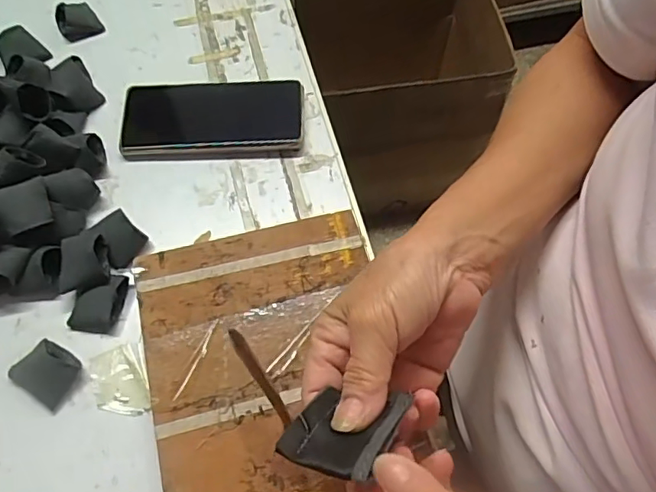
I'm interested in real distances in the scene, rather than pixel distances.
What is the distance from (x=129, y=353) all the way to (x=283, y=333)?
4.52 inches

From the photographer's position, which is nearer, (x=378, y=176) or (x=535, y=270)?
(x=535, y=270)

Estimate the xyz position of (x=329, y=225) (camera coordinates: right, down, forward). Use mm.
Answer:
(2, -17, 445)

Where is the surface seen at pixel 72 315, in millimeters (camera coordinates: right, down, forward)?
(-194, 53, 414)

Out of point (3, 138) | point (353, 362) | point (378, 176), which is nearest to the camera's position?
point (353, 362)

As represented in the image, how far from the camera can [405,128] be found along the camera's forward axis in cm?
102.6

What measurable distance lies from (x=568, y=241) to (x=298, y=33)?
36.3 cm

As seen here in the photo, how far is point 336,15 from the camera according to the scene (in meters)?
1.125

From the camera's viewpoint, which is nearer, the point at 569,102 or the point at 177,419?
the point at 569,102

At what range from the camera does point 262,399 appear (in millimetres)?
381

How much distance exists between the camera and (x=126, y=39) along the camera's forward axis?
54.7cm

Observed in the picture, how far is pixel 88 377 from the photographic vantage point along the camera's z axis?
0.397 m

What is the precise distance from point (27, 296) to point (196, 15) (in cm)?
33.0

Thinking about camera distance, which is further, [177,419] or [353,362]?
[177,419]

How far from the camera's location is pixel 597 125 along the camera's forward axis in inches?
12.93

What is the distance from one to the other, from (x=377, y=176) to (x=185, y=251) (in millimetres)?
781

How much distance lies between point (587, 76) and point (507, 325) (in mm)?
163

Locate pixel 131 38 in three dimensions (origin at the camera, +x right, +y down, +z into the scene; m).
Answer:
(-0.198, -0.209, 0.550)

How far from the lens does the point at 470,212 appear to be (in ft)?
0.970

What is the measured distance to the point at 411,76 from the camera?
134.5cm

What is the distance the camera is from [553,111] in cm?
33.0

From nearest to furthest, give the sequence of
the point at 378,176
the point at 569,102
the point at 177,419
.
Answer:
the point at 569,102 → the point at 177,419 → the point at 378,176

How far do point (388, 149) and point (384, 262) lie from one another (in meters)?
0.831
